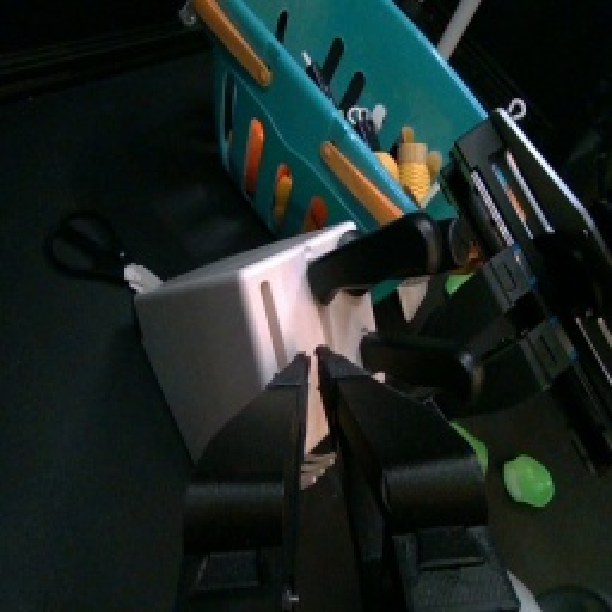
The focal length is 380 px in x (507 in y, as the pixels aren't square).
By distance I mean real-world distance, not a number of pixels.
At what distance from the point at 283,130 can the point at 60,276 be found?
163 millimetres

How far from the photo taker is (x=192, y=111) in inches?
13.93

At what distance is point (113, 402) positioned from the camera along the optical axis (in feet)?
0.75

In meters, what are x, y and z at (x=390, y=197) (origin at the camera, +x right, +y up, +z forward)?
(0.048, 0.048, 0.213)

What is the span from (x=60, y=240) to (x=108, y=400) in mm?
95

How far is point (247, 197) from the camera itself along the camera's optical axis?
32.3 cm

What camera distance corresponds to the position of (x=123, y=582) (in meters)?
0.20

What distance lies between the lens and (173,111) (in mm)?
344

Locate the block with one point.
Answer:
(242, 335)

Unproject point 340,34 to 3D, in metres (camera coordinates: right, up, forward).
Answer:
(0.034, 0.207, 0.373)

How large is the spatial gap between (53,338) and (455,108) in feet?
1.14

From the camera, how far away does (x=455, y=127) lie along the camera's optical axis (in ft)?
1.13

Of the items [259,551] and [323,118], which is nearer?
[259,551]

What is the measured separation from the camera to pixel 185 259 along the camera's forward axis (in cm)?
28.7

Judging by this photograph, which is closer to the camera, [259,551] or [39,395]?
[259,551]

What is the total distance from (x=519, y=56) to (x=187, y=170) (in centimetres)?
85.3

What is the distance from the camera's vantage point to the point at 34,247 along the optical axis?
246 mm

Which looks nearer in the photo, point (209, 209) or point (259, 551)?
point (259, 551)
